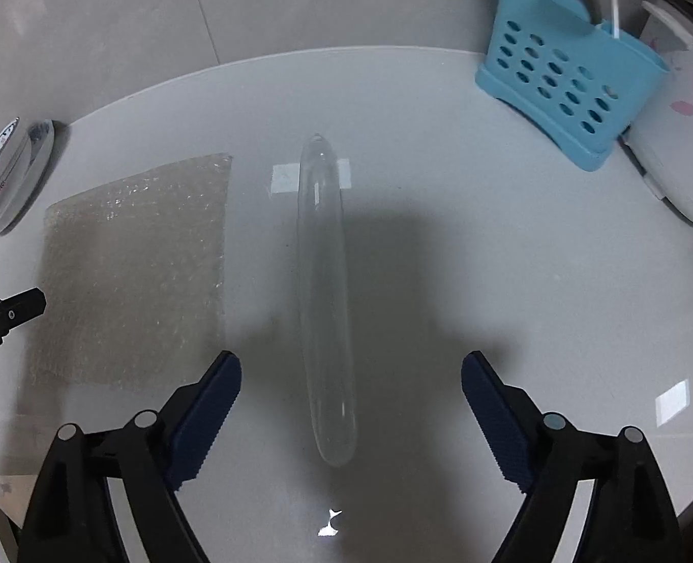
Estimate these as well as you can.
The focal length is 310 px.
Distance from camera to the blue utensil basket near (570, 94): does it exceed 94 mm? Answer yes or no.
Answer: yes
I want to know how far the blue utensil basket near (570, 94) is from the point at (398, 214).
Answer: About 192 mm apart.
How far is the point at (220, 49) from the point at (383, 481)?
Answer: Just about 420 mm.
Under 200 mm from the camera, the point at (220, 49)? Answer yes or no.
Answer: no
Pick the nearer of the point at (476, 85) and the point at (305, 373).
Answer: I'd say the point at (305, 373).
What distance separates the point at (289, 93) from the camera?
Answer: Its depth is about 251 mm.
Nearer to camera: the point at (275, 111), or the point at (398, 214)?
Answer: Going with the point at (398, 214).
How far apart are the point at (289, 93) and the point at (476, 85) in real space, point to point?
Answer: I'd say 188 mm.
